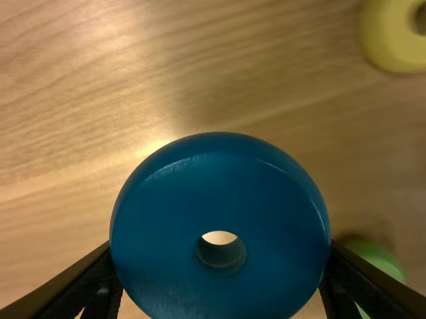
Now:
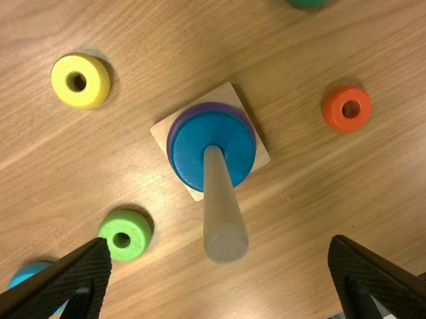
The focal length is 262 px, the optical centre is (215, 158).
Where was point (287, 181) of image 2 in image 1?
out of view
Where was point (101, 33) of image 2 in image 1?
out of view
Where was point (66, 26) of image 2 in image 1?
out of view
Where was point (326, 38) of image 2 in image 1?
out of view
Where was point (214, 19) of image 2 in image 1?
out of view
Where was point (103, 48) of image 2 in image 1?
out of view
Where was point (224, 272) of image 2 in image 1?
out of view
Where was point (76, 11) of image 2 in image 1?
out of view
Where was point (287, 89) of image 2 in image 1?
out of view
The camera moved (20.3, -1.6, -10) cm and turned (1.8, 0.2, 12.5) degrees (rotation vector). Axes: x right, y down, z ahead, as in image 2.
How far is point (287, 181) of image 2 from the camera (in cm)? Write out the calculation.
Match in image 1: out of view, so can't triangulate
Depth by eye ≈ 27.2 cm
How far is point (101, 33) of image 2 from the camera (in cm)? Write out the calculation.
Match in image 1: out of view, so can't triangulate
Depth by eye ≈ 23.1 cm
